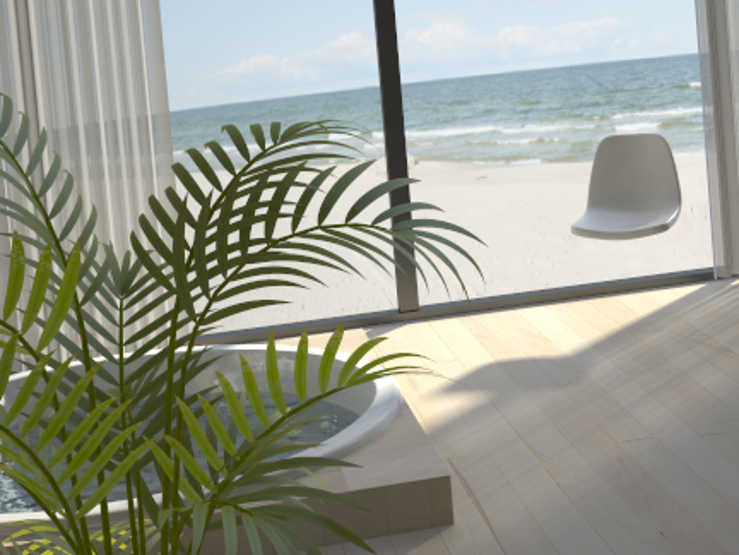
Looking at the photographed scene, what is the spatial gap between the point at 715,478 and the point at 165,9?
12.5 meters

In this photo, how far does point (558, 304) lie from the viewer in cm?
607

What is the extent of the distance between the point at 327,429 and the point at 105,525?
8.15 ft

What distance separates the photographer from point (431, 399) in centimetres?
497

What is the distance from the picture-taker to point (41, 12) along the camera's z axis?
553 centimetres

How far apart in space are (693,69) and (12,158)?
1446 centimetres

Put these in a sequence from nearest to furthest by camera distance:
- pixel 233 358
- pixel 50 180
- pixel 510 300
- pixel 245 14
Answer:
1. pixel 50 180
2. pixel 233 358
3. pixel 510 300
4. pixel 245 14

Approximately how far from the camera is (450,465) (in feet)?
14.2

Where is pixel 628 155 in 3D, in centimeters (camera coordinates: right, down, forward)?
(99, -46, 576)

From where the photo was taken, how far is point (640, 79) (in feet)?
52.8

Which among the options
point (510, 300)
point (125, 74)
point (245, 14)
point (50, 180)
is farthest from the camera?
point (245, 14)

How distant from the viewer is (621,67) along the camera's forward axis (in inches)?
633

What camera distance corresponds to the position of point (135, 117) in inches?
224

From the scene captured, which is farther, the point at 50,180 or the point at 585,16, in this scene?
the point at 585,16

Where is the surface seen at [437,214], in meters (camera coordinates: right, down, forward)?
(0.73, -0.67, 16.47)

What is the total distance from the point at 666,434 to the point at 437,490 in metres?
0.85

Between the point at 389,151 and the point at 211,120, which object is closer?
the point at 389,151

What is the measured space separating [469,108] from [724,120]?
406 inches

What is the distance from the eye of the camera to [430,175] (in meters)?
16.4

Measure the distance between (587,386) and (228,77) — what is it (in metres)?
11.5

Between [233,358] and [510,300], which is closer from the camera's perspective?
[233,358]

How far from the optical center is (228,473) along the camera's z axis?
2243 mm

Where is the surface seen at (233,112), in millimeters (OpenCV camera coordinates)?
(-1423, -1726, 16033)
